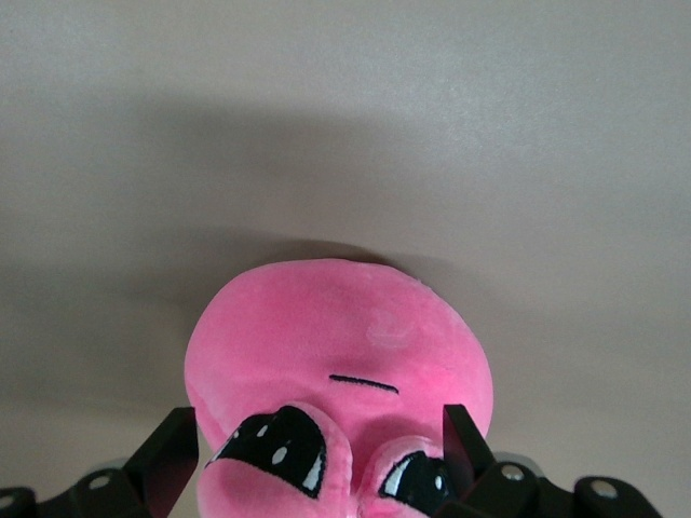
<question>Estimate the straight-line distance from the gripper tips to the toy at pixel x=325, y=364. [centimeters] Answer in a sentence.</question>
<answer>The straight-line distance between the gripper tips and the toy at pixel x=325, y=364 is 3.2 centimeters.</answer>
